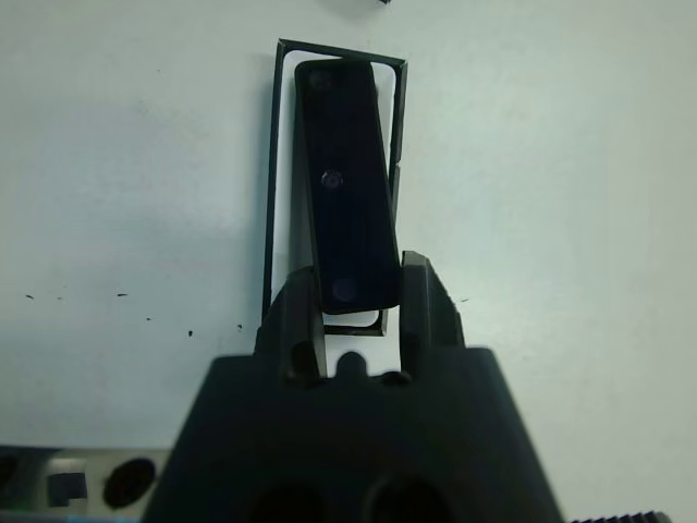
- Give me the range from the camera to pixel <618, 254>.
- 16.2 cm
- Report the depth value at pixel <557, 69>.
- 14.9 cm
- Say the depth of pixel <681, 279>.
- 16.8 cm
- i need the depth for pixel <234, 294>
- 14.0 cm
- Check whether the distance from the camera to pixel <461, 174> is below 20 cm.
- yes
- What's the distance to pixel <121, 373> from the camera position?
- 13.8 cm
